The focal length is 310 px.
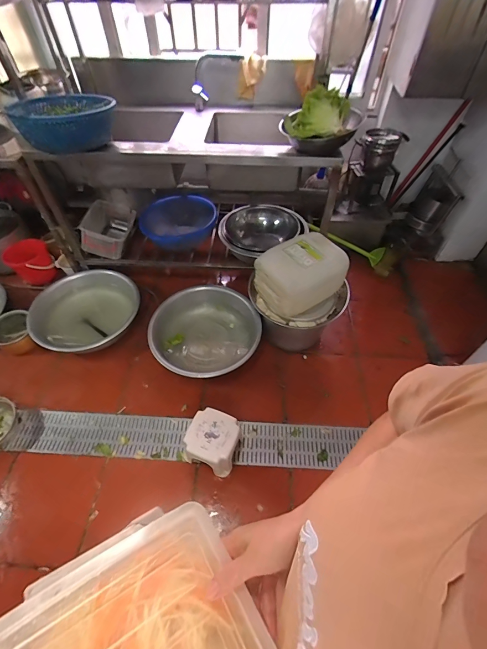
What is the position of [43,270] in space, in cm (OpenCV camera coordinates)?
(-120.5, -32.8, 189.5)

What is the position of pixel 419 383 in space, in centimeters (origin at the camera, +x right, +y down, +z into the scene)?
(19.0, 6.4, 34.0)

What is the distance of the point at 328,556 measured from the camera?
0.262 m

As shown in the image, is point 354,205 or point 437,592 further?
point 354,205

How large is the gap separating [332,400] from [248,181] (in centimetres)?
122.5

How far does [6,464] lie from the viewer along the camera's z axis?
4.490ft

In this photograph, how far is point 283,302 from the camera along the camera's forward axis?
1.434 m

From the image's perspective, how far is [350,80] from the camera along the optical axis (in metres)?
1.475

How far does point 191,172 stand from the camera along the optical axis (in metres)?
1.951

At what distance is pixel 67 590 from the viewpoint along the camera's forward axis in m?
0.330

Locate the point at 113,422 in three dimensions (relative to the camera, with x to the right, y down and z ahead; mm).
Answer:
(-627, 470, 1514)

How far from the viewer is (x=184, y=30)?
1623 mm

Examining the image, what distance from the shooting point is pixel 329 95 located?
1210 mm

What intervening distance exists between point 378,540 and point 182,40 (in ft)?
7.372

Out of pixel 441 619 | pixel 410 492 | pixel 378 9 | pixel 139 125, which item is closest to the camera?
pixel 441 619

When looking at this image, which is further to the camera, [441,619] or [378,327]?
[378,327]

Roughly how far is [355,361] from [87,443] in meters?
1.358

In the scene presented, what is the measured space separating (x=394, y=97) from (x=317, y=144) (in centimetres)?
50.4

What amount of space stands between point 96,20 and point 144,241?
3.636 ft

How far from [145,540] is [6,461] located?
1.410 meters

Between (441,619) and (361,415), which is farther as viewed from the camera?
(361,415)

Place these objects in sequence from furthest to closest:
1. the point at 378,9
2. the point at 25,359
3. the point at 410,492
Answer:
the point at 25,359, the point at 378,9, the point at 410,492

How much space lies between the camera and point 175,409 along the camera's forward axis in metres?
1.557
